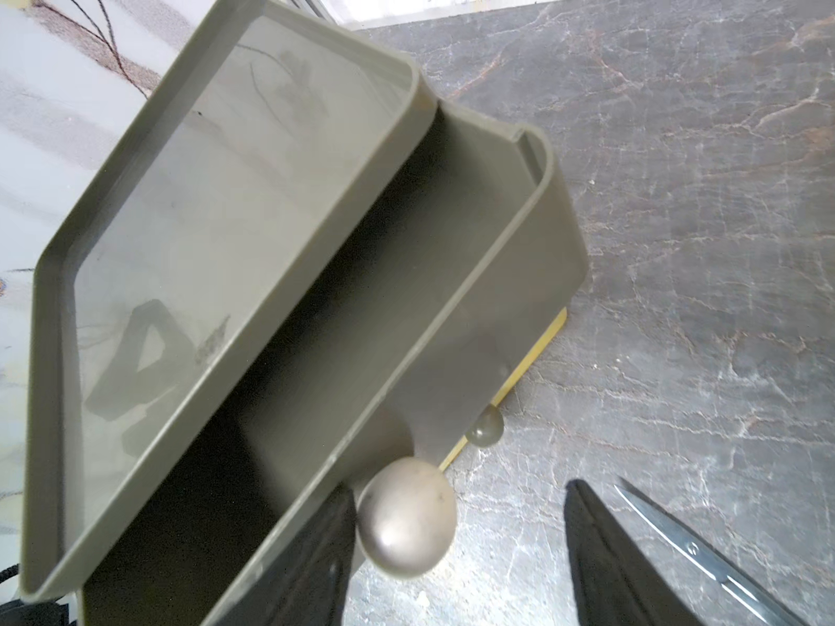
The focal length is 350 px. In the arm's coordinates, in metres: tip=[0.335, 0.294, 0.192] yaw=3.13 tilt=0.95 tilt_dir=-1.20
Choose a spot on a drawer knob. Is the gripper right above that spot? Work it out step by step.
Drawer knob: at (407, 514)
Where the gripper would land: (453, 507)
Gap right in the picture: about -0.005 m
Gap up in the picture: about -0.001 m
Picture right, in the arm's axes = (cos(yaw), sin(yaw)) = (cos(3.13), sin(3.13)) = (-1.000, 0.012)
Picture up, in the arm's axes = (-sin(yaw), cos(yaw)) = (-0.012, -1.000)
Move = gap right * picture right + gap up * picture up = -0.005 * (-1.000, 0.012) + (-0.001) * (-0.012, -1.000) = (0.005, 0.001) m
Goal = tip + move = (0.335, 0.294) + (0.005, 0.001) = (0.340, 0.295) m
Length of the move = sqrt(0.005^2 + 0.001^2) = 0.005 m
Lined up (within 0.02 m)? 0.005 < 0.02, so yes
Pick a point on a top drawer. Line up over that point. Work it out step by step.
Top drawer: at (546, 273)
Where the gripper would land: (453, 507)
Gap right in the picture: about 0.031 m
Gap up in the picture: about 0.056 m
Picture right, in the arm's axes = (cos(yaw), sin(yaw)) = (cos(3.13), sin(3.13)) = (-1.000, 0.012)
Picture up, in the arm's axes = (-sin(yaw), cos(yaw)) = (-0.012, -1.000)
Move = gap right * picture right + gap up * picture up = 0.031 * (-1.000, 0.012) + 0.056 * (-0.012, -1.000) = (-0.032, -0.056) m
Goal = tip + move = (0.335, 0.294) + (-0.032, -0.056) = (0.303, 0.238) m
Length of the move = sqrt((-0.032)^2 + (-0.056)^2) = 0.064 m
Lined up already (within 0.02 m)? 0.064 >= 0.02, so no
